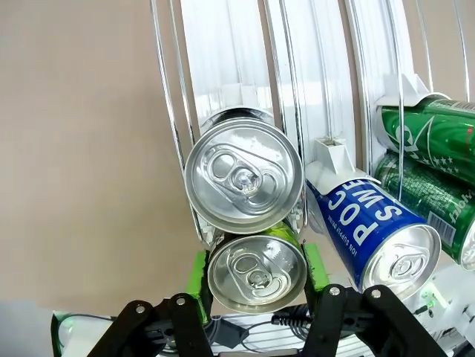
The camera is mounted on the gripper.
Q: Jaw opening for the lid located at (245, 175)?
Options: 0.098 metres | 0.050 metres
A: 0.050 metres
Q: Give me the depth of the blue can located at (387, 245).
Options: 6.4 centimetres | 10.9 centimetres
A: 10.9 centimetres
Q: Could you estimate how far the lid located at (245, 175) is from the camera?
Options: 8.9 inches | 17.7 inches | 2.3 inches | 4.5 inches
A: 4.5 inches
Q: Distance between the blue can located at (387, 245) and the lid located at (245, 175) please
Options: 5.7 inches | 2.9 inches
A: 2.9 inches
